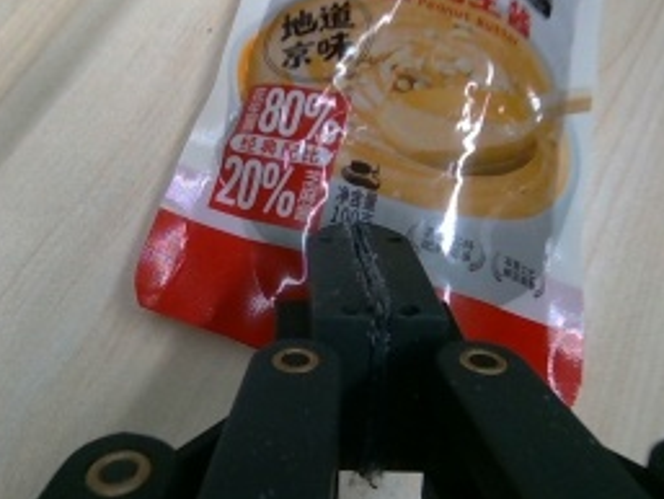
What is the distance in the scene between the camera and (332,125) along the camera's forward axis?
115mm

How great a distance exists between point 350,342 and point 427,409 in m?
0.013

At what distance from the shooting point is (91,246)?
113 mm

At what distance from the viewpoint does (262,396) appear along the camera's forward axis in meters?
0.062

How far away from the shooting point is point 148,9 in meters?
0.130

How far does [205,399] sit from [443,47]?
0.089 metres

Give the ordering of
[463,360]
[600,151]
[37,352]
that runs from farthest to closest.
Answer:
[600,151]
[37,352]
[463,360]

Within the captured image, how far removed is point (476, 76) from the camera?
0.122 metres

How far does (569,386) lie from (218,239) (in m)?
0.073

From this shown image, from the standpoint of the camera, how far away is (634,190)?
0.146 metres

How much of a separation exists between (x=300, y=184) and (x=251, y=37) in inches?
1.53

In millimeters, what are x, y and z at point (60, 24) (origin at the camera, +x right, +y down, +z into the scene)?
(-62, -52, 124)

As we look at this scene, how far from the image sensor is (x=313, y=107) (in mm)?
116

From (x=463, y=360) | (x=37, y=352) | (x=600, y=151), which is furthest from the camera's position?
(x=600, y=151)

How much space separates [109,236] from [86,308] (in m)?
0.015

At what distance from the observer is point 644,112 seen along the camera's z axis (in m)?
0.154

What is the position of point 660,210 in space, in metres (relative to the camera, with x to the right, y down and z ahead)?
(0.083, -0.010, 0.146)

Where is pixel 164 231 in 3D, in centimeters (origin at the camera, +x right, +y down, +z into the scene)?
(-3.4, -0.4, 11.2)

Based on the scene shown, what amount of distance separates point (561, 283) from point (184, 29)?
104 mm

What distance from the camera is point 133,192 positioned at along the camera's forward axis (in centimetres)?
11.8

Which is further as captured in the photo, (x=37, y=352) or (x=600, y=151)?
(x=600, y=151)

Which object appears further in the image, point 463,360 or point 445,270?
point 445,270

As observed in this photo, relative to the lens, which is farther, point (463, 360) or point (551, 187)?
point (551, 187)
